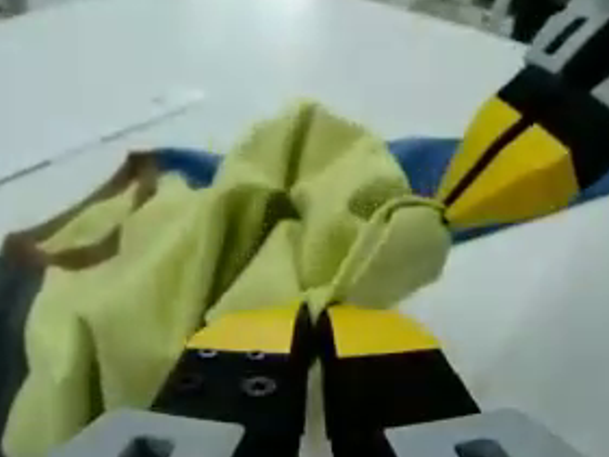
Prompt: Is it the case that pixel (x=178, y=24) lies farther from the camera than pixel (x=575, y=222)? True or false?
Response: True

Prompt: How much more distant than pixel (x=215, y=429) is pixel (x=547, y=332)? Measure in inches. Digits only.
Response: 6.5

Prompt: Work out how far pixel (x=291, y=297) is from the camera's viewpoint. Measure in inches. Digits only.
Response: 5.1

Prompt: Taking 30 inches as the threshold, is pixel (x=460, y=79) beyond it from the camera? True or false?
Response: False

